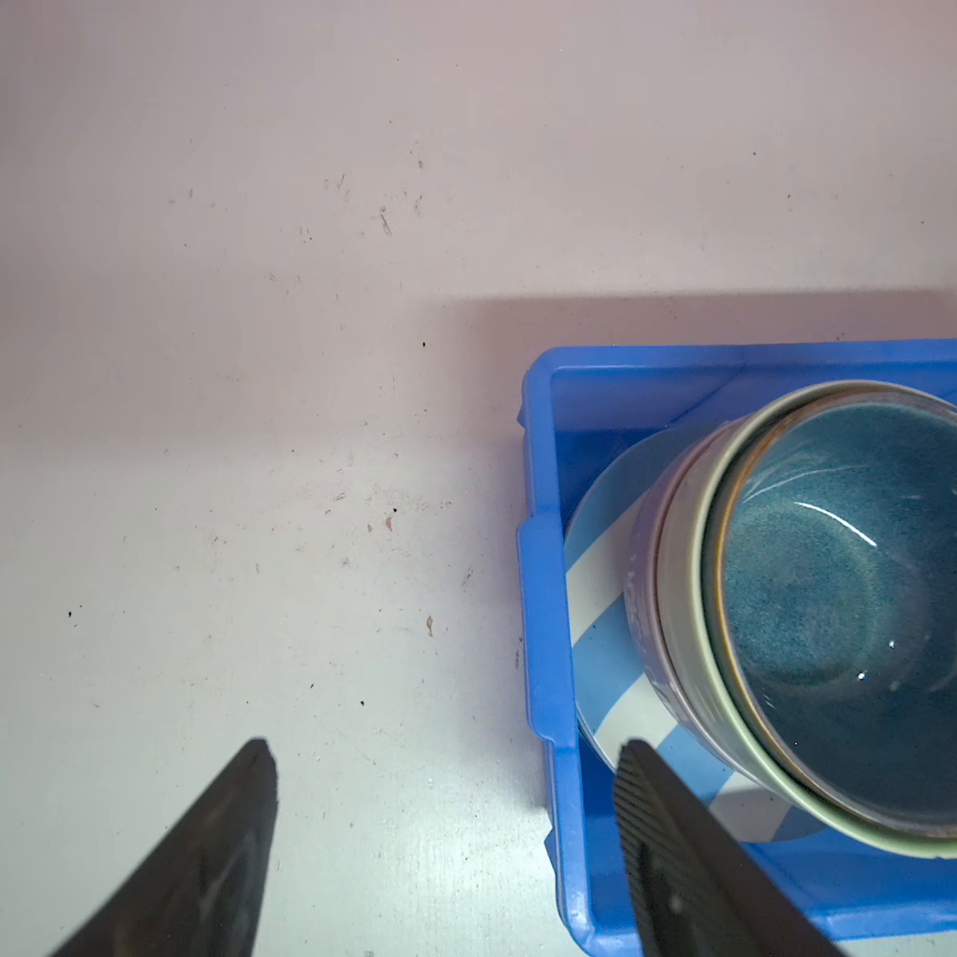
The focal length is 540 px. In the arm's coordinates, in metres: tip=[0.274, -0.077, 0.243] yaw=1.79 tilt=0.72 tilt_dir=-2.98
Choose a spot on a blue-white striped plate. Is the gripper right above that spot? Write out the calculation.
Blue-white striped plate: pixel (620, 706)
Spot straight below the gripper: (421, 666)
Gap right in the image ≈ 0.101 m
Gap up in the image ≈ -0.015 m
Image right, in the arm's axes = (cos(yaw), sin(yaw)) = (cos(1.79), sin(1.79)) = (-0.217, 0.976)
Image up, in the arm's axes = (-sin(yaw), cos(yaw)) = (-0.976, -0.217)
Move = gap right * image right + gap up * image up = 0.101 * (-0.217, 0.976) + (-0.015) * (-0.976, -0.217) = (-0.007, 0.102) m
Target = tip + move = (0.274, -0.077) + (-0.007, 0.102) = (0.267, 0.025) m
Length of the move = sqrt((-0.007)^2 + 0.102^2) = 0.102 m
Lined up (within 0.02 m)? 0.102 >= 0.02, so no
